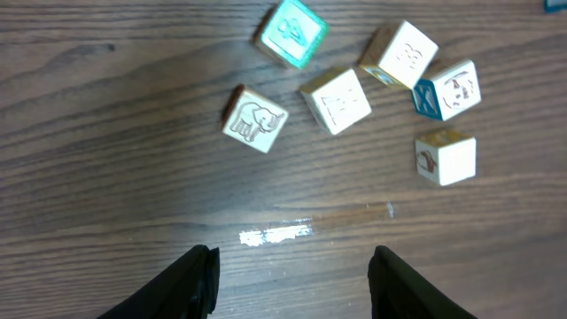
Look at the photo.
### Pick whichever of the elephant drawing located at (257, 120) and the brown fruit-like drawing located at (426, 162) is closer to the fingertips.
a) the brown fruit-like drawing
b) the elephant drawing
b) the elephant drawing

### As seen by the hand camera, should the hand move up or down to line up on the elephant cube located at (402, 50)?
a) down
b) up
b) up

### How far does the TCP still need to travel forward to reach the level of the elephant cube located at (402, 50)?
a) 4.6 in
b) 2.3 in
c) 1.1 in
d) 9.3 in
a) 4.6 in

### Left/right offset of the elephant cube located at (402, 50) with respect to the end effector?
a) 2.9 in to the right
b) 2.9 in to the left
a) 2.9 in to the right

